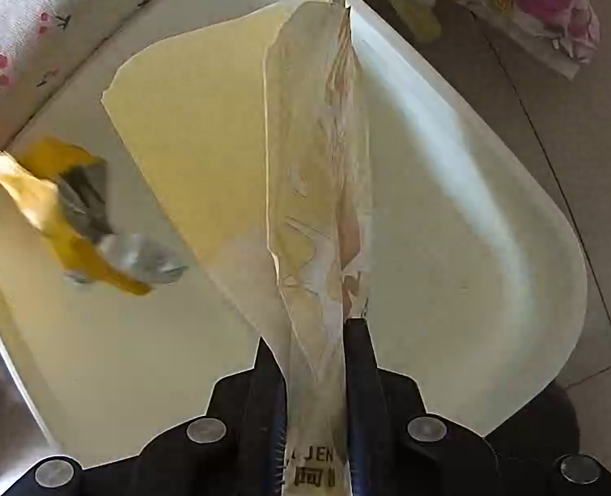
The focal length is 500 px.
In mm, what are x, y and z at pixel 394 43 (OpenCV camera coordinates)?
(32, -74, 169)

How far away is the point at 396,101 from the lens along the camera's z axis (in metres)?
0.174

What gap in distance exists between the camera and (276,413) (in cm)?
8.6

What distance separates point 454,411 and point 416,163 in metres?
0.089

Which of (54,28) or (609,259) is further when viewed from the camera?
(609,259)

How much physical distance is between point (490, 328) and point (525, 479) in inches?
3.79

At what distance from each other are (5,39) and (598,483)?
22.8cm

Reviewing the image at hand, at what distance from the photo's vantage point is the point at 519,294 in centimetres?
16.1

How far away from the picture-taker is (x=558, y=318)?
0.150 metres

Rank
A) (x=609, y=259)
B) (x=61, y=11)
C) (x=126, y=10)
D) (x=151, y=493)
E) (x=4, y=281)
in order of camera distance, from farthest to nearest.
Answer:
(x=609, y=259), (x=4, y=281), (x=126, y=10), (x=61, y=11), (x=151, y=493)

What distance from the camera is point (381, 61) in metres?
0.174

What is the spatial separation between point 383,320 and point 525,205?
64 mm

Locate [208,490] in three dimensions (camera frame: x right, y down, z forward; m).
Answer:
(-0.016, 0.039, 0.073)

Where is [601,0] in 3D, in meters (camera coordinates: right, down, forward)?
(0.296, -0.241, 0.387)

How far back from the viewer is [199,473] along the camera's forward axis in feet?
0.241

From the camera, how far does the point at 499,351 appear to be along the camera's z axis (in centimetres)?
16.1

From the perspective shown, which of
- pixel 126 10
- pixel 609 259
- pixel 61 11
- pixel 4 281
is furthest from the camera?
pixel 609 259

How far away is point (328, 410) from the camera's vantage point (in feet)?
0.312

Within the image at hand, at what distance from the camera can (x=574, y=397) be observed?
0.379 m

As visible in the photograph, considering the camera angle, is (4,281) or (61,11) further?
(4,281)

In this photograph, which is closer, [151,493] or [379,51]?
[151,493]

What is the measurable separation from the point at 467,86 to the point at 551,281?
0.314 m

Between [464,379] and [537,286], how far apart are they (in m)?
0.041
